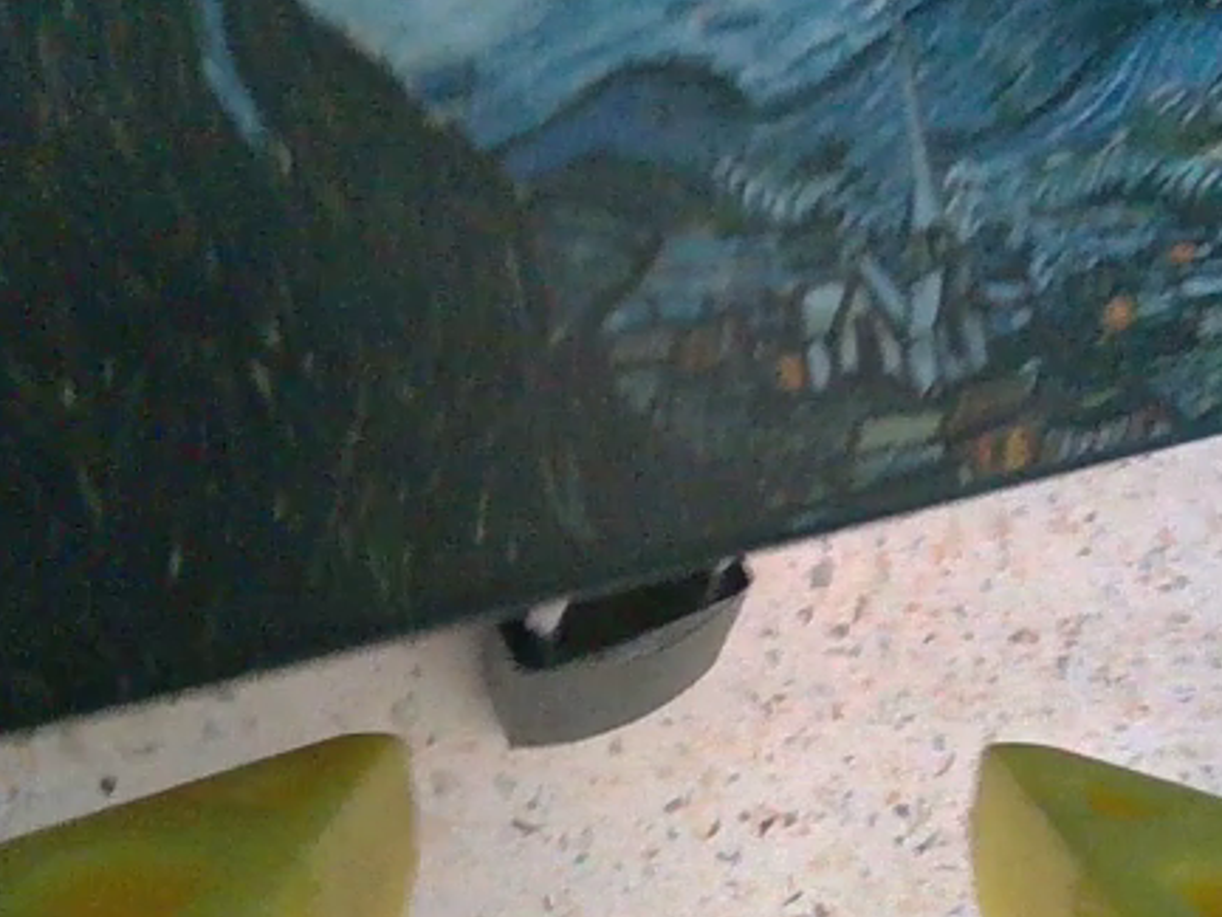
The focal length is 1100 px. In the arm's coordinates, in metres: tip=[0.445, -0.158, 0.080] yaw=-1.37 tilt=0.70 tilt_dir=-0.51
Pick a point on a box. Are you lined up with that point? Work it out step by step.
Box: at (619, 88)
Spot straight below the gripper: (472, 667)
Gap right in the picture ≈ -0.013 m, ignoring height (the point only appears right of the landing spot because of the viewpoint)
Gap up in the picture ≈ 0.055 m
Picture right, in the arm's axes = (cos(yaw), sin(yaw)) = (cos(-1.37), sin(-1.37)) = (0.199, -0.980)
Picture up, in the arm's axes = (-sin(yaw), cos(yaw)) = (0.980, 0.199)
Move = gap right × picture right + gap up × picture up = -0.013 × (0.199, -0.980) + 0.055 × (0.980, 0.199) = (0.051, 0.024) m
Target = tip + move = (0.445, -0.158) + (0.051, 0.024) = (0.496, -0.134) m
Distance to move = √(0.051² + 0.024²) = 0.056 m
Lined up (within 0.02 m)? 0.056 ≥ 0.02, so no
